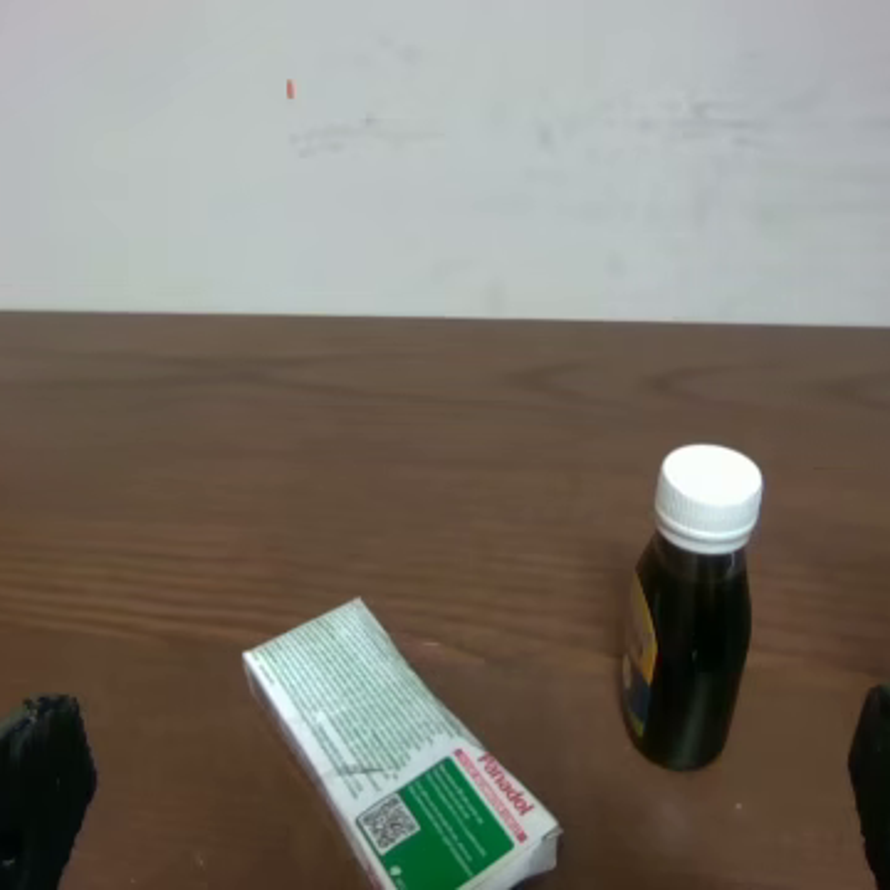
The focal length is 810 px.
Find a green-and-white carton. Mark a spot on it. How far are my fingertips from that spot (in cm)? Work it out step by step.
Where the fingertips would meet: pixel (443, 731), depth ≈ 9.5 cm
Green-and-white carton: pixel (448, 829), depth ≈ 22.9 cm
Forward = object depth − fingertip depth = 22.9 − 9.5 = 13.4 cm
Right of the fingertips ≈ 0.0 cm
Down from the fingertips ≈ 7.6 cm
Distance = √(forward² + right² + down²) = √(13.4² + 0.0² + 7.6²) = 15.4 cm
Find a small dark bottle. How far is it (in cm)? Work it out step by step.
Pixel: (688, 606)
Edge pixels: (629, 600), (750, 612)
Size in the image = √((750 − 629)² + (612 − 600)²) = 122 px
Physical size ≈ 3.7 cm
Distance from the camera = focal length × physical size / size in the image = 810 × 3.7 / 122 = 24.6 cm
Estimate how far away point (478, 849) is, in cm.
22.4
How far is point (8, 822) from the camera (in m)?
0.08
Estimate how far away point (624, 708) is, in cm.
29.7
